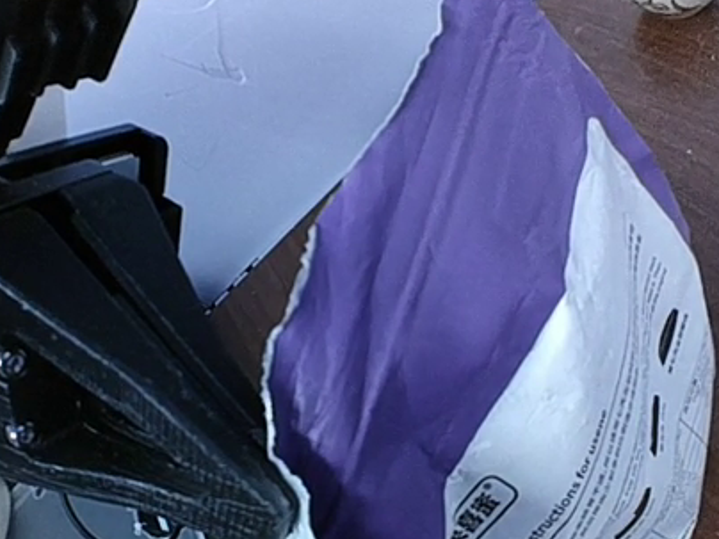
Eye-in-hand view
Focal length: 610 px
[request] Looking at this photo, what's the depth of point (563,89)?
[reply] 12.5cm
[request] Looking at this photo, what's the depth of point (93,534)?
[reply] 53.2cm
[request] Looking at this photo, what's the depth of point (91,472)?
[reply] 10.9cm
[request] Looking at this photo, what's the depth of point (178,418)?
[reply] 9.6cm
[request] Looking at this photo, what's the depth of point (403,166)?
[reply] 11.2cm
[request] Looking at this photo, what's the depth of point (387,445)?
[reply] 10.5cm
